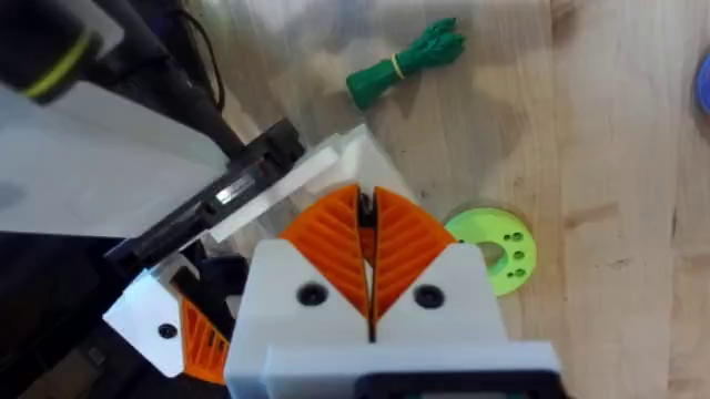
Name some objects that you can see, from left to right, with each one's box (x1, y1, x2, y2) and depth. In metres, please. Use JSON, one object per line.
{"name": "green cable tie bundle", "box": [346, 18, 465, 111], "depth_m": 0.304}
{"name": "lime green plastic ring", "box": [445, 208, 537, 296], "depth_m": 0.370}

